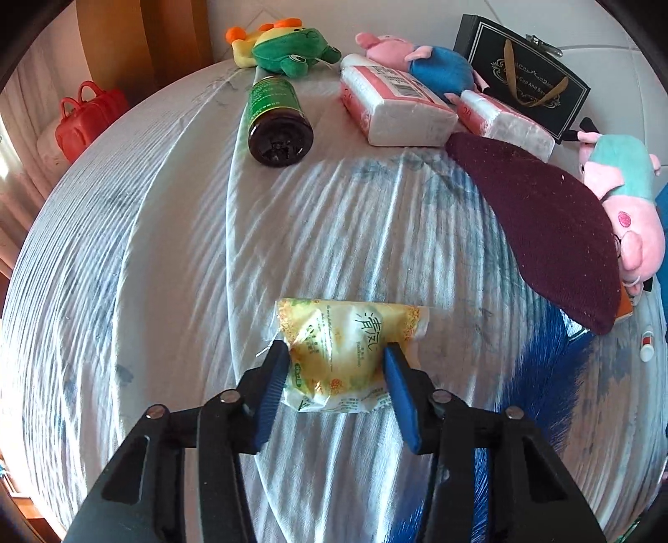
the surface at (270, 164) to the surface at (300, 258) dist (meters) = 0.09
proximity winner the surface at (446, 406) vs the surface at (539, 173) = surface at (446, 406)
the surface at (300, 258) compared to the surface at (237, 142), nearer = surface at (300, 258)
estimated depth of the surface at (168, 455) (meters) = 0.05
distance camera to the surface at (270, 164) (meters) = 0.18
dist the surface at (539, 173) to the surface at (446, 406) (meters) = 0.22
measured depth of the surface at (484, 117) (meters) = 0.20
